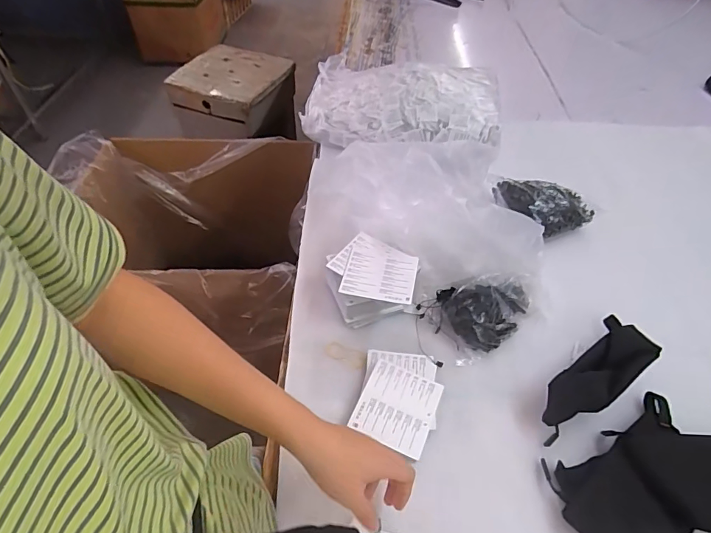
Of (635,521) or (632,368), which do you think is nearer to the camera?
(635,521)

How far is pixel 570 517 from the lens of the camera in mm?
455

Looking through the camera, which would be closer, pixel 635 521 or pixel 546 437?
pixel 635 521

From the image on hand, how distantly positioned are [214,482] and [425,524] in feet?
0.78

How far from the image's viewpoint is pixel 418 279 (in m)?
0.64

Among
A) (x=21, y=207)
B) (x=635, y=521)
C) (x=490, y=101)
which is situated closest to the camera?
(x=21, y=207)

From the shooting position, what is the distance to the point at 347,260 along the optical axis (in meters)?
0.62

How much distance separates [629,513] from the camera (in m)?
0.43

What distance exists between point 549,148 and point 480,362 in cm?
74.5

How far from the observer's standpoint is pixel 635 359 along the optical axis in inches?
21.08

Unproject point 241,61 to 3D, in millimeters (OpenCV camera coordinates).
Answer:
(-497, -892, 1832)

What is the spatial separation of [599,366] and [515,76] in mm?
1069

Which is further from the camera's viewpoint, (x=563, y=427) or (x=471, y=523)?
(x=563, y=427)

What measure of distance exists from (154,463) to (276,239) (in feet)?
4.04

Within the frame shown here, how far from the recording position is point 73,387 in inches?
7.75

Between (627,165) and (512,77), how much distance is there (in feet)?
1.57

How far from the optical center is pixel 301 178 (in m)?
1.29

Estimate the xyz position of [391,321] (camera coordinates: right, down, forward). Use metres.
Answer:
(0.053, 0.081, 0.621)

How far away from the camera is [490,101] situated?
86.3 centimetres

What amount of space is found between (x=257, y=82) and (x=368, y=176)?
4.138 ft

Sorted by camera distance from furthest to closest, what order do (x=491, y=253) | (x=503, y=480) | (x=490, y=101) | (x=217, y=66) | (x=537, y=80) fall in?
(x=217, y=66) → (x=537, y=80) → (x=490, y=101) → (x=491, y=253) → (x=503, y=480)

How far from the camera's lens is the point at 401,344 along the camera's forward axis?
0.59 meters

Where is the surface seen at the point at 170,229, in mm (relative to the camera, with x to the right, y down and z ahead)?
(-636, -129, 1445)
